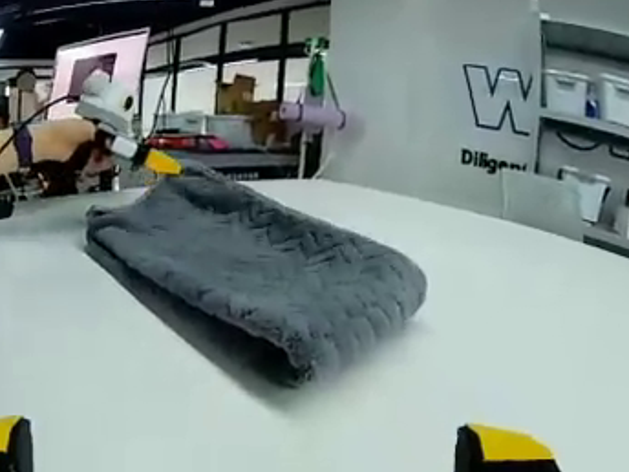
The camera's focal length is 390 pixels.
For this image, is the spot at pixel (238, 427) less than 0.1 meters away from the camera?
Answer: No
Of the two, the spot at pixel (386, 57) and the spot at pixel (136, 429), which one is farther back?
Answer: The spot at pixel (386, 57)
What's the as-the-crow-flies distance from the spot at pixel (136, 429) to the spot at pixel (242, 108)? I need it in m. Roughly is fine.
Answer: 2.9 meters
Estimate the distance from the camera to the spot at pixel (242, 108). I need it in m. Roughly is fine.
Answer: 2.9 meters
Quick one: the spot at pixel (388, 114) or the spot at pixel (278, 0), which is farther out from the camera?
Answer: The spot at pixel (278, 0)
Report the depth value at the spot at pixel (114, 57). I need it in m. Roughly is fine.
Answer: 0.7 meters
